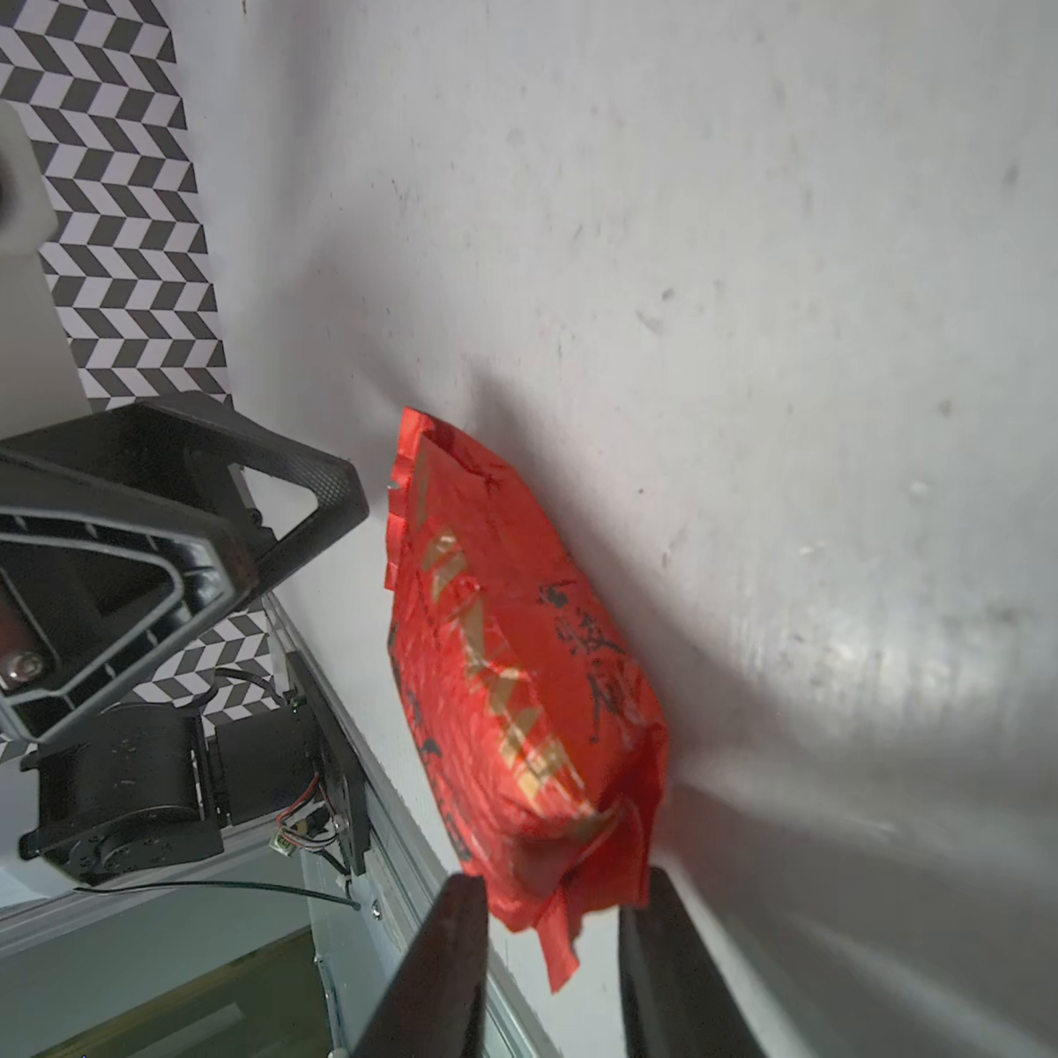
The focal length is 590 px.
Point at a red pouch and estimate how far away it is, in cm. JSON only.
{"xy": [527, 696], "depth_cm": 8.3}
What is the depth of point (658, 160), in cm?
7.4
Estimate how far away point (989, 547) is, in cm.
5.2
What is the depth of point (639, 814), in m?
0.084
